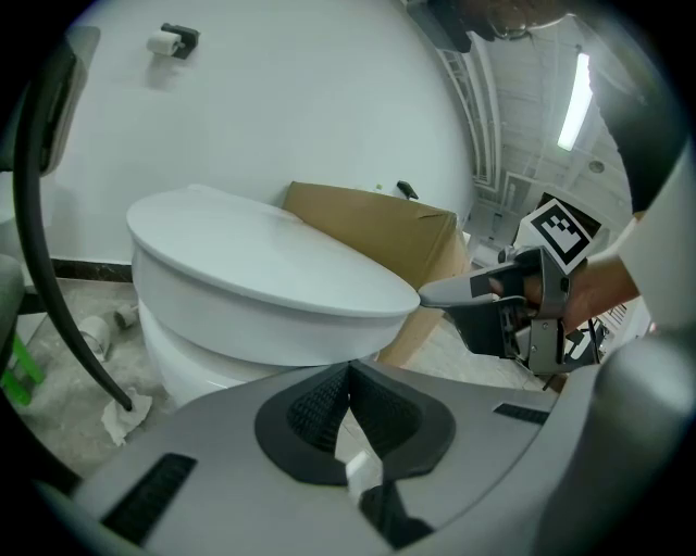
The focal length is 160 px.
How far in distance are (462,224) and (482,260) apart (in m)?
1.428

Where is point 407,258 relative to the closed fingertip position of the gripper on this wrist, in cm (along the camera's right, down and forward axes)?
(12.5, -9.6, 22.8)

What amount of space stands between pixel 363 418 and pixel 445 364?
4.090 feet

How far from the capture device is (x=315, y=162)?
786 mm

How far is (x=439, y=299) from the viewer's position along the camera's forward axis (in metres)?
0.156

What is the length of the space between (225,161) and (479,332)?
3.127ft

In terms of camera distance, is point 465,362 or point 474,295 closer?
point 474,295

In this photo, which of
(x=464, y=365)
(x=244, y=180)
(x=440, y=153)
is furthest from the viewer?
(x=440, y=153)

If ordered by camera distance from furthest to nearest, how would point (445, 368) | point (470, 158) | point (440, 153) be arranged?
point (470, 158)
point (440, 153)
point (445, 368)

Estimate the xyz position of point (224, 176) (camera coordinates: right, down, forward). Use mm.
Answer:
(-529, -452, 559)

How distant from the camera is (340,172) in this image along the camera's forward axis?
908mm

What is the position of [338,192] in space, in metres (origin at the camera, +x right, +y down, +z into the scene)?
(-0.021, -0.281, 0.501)

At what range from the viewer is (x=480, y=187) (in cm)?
248.0

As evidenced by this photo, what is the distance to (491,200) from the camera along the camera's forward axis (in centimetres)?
284.2

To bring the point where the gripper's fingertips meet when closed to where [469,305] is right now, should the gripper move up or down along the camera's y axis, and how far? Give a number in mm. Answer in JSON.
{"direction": "up", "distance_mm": 27}

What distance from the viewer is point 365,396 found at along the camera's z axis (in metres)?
0.085

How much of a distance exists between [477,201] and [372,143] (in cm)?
386.9

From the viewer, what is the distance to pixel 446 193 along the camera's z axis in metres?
1.936

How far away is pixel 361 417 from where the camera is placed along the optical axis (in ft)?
0.288

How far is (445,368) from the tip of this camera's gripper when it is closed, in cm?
120.6

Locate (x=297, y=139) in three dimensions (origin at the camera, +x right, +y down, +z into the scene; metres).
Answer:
(-0.238, -0.698, 0.660)

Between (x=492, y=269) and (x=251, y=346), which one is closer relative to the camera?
(x=251, y=346)

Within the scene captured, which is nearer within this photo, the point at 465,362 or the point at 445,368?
the point at 445,368

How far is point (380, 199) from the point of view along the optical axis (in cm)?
39.4

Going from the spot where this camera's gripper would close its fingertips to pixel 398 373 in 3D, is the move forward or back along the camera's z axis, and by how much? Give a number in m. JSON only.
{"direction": "back", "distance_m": 0.023}

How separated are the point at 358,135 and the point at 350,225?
843 mm

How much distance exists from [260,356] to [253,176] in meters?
0.854
